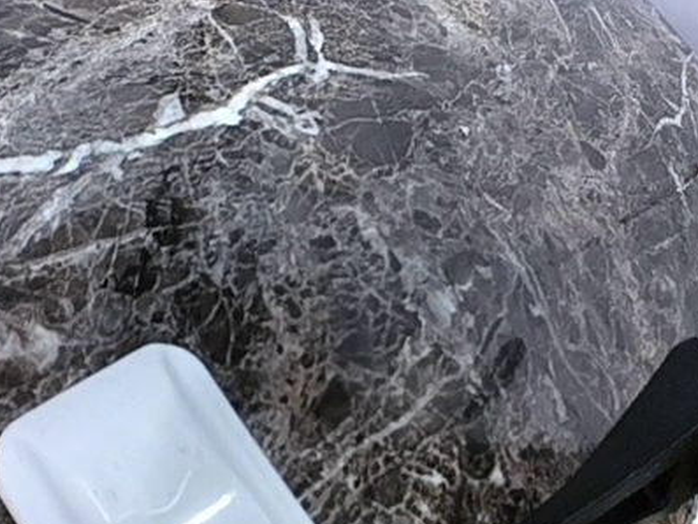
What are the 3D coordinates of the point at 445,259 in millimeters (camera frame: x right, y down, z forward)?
(30, -1, 185)

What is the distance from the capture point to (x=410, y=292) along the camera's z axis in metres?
0.172

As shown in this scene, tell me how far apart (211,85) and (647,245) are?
0.643 ft

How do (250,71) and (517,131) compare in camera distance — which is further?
(517,131)

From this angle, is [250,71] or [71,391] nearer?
[71,391]

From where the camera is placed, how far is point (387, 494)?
0.460 ft

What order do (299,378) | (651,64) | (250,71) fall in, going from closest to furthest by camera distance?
1. (299,378)
2. (250,71)
3. (651,64)

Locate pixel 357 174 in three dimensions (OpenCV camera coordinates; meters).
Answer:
(0.003, -0.027, 0.184)

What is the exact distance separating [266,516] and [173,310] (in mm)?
54

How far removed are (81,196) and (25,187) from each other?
0.57 inches

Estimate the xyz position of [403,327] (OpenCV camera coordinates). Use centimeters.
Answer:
(1.5, 1.8, 16.5)

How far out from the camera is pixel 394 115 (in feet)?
0.671

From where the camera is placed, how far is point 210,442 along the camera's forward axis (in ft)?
0.355

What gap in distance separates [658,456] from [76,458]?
0.119 metres

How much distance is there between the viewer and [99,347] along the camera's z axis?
125mm

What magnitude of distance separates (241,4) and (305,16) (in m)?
0.024

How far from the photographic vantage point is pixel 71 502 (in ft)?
0.299

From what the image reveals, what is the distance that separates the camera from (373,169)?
188 mm

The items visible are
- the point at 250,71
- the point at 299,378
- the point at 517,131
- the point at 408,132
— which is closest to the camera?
the point at 299,378

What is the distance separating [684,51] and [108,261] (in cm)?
47.3

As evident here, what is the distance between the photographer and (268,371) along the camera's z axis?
5.56 inches

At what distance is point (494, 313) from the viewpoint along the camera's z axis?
18.4 cm

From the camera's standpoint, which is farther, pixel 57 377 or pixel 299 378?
pixel 299 378
